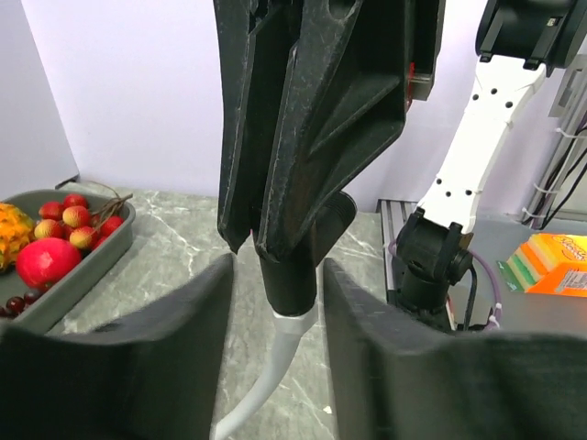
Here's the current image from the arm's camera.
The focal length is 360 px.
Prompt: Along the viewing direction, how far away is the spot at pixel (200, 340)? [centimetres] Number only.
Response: 9.4

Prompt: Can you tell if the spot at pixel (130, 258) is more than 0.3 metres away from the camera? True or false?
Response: true

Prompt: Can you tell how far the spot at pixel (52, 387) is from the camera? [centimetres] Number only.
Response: 4.3

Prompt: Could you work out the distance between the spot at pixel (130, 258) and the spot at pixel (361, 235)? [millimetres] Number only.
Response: 410

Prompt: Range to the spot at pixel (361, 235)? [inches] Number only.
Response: 26.5

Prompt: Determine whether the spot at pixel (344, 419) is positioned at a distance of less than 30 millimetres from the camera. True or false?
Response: false

